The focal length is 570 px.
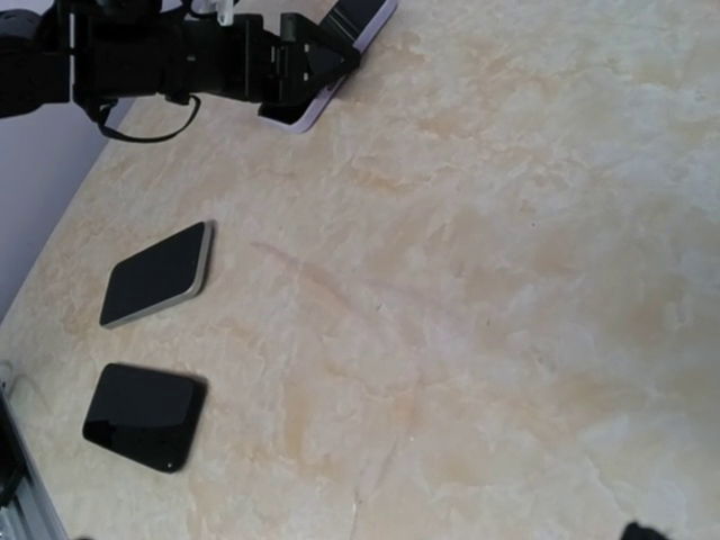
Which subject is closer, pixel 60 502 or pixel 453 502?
pixel 453 502

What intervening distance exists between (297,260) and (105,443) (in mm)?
224

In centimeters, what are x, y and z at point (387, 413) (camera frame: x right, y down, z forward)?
(1.8, 7.9, 31.2)

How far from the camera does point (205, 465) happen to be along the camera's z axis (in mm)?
374

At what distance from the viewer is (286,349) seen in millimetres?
377

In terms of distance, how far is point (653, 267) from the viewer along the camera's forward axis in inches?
10.23

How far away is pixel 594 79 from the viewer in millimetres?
324

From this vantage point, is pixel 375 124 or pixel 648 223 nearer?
pixel 648 223

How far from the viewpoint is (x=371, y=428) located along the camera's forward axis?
31.4cm

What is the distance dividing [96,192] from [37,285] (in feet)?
0.464

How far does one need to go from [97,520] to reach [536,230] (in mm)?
395

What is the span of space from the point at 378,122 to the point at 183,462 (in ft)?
0.939

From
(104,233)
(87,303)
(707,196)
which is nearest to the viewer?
(707,196)

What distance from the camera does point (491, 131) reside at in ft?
1.165

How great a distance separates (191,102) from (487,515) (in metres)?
0.541

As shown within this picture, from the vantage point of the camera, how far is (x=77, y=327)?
56.3 cm

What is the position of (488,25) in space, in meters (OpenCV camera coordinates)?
(0.099, -0.181, 0.398)

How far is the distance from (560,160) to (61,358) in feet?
1.685

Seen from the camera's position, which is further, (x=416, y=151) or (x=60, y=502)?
(x=60, y=502)

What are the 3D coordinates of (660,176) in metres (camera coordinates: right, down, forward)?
(0.160, -0.049, 0.276)

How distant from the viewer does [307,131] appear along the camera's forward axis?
1.537 ft

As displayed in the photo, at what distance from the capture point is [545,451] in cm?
25.4

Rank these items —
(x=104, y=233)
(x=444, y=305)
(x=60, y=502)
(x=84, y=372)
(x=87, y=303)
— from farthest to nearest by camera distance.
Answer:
1. (x=104, y=233)
2. (x=87, y=303)
3. (x=84, y=372)
4. (x=60, y=502)
5. (x=444, y=305)
